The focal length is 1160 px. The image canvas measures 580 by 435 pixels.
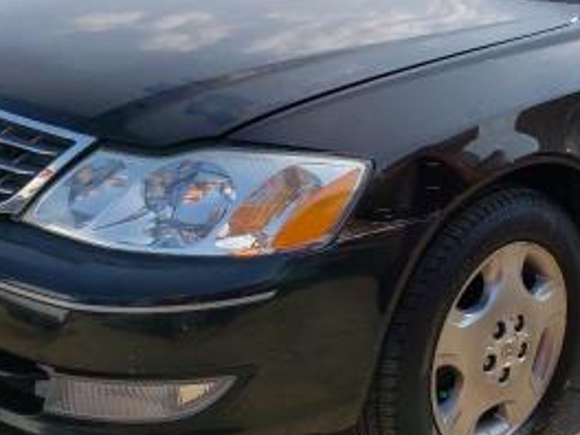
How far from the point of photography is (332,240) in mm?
2295

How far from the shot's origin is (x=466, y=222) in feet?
8.30

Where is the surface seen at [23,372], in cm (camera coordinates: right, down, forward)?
(-51, 30, 236)

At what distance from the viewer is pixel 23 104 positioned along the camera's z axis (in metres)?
2.46

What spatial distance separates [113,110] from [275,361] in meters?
0.59

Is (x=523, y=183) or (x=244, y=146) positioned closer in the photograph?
(x=244, y=146)

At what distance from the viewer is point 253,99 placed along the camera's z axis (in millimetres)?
2365

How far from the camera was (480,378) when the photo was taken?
2.73 meters

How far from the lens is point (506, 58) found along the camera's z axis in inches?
104

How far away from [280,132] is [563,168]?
0.81 metres

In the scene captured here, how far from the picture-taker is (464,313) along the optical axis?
2648mm

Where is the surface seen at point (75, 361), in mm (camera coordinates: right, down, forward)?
(-397, 268, 2266)

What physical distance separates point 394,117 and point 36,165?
0.72m

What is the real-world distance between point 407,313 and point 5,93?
0.96 meters

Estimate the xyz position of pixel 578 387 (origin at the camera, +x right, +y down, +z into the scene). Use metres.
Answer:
(0.85, 0.50, 3.40)

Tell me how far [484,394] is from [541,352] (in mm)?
229

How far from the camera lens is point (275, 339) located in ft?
7.48

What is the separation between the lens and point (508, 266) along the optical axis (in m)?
2.69

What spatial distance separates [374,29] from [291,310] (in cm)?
78

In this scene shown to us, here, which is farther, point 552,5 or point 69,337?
point 552,5

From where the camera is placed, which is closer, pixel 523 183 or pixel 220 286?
pixel 220 286
